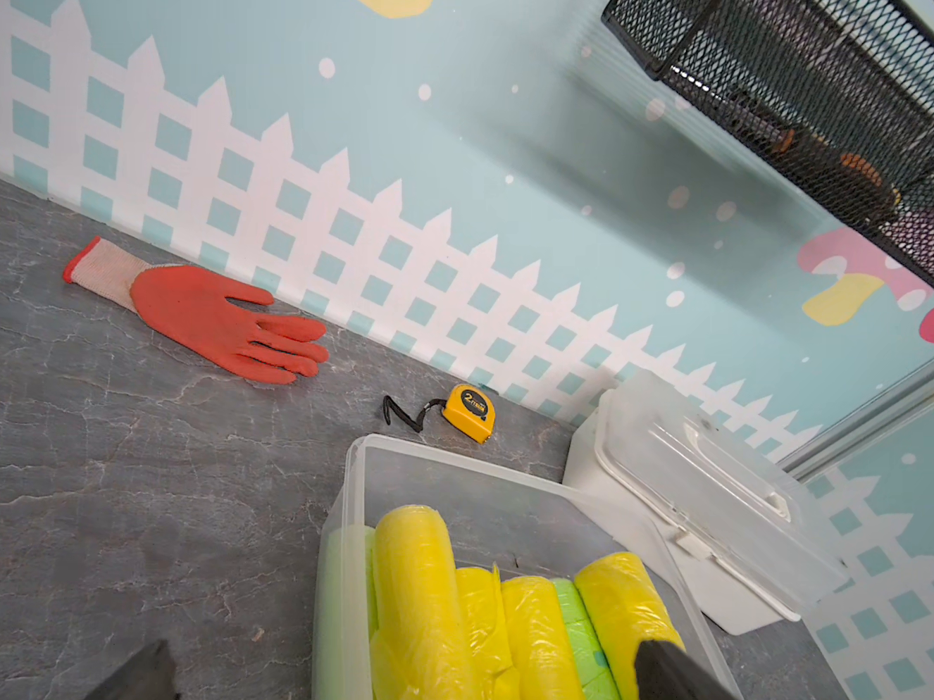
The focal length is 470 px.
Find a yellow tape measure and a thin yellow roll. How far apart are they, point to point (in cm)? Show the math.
Yellow tape measure: at (466, 408), depth ≈ 52.1 cm
Thin yellow roll: at (621, 599), depth ≈ 34.8 cm
Difference in the image plane ≈ 15.9 cm
Depth difference = 52.1 - 34.8 = 17.3 cm
Straight-line distance = √(difference in the image plane² + depth difference²) = √(15.9² + 17.3²) = 23.5 cm
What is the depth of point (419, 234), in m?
0.52
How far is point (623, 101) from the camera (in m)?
0.45
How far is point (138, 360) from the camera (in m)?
0.38
